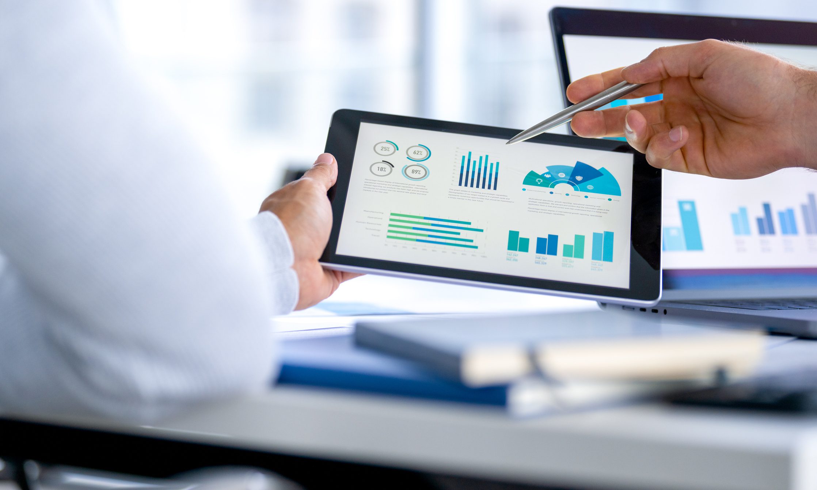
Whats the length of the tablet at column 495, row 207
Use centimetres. 21.2 centimetres
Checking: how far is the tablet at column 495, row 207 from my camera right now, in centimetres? 55.6 centimetres
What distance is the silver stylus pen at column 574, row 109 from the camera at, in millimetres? 592 millimetres
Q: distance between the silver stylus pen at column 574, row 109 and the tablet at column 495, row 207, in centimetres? 9.8 centimetres
